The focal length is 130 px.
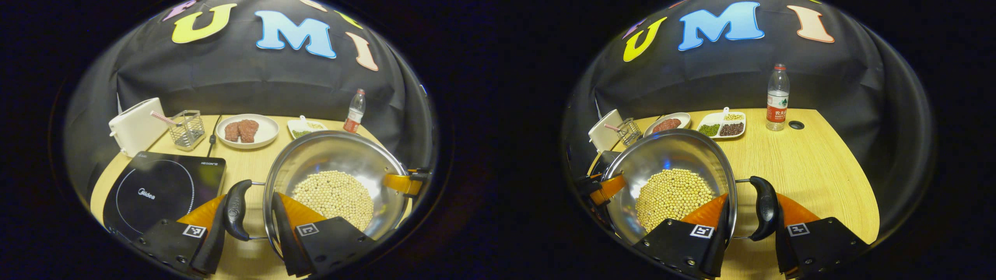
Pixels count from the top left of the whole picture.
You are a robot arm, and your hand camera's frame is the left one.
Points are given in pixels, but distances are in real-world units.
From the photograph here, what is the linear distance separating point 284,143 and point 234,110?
1.024 feet

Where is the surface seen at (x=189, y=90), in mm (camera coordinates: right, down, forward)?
(-295, -292, 514)

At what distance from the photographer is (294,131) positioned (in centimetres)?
43.0

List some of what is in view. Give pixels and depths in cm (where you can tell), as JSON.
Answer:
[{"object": "induction cooktop", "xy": [163, 190], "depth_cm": 18.0}, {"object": "toaster", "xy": [134, 124]}]

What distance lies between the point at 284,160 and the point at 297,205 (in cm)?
7.8

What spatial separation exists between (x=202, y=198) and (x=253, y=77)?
1.713ft

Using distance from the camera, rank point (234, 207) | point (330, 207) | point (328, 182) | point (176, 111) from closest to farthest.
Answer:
1. point (234, 207)
2. point (330, 207)
3. point (328, 182)
4. point (176, 111)

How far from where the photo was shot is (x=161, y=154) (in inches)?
10.47

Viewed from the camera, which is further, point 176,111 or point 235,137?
point 176,111

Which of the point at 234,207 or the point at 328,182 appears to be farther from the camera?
the point at 328,182

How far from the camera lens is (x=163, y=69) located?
422 mm

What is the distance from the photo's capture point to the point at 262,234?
0.540ft

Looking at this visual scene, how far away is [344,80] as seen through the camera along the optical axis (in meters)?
0.398

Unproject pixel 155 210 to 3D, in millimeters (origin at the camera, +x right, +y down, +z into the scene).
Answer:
(-165, 137, 142)

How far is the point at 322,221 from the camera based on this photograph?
0.198 ft

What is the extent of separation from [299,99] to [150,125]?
655mm

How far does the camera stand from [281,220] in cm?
7.8

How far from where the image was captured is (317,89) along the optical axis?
1.517 feet
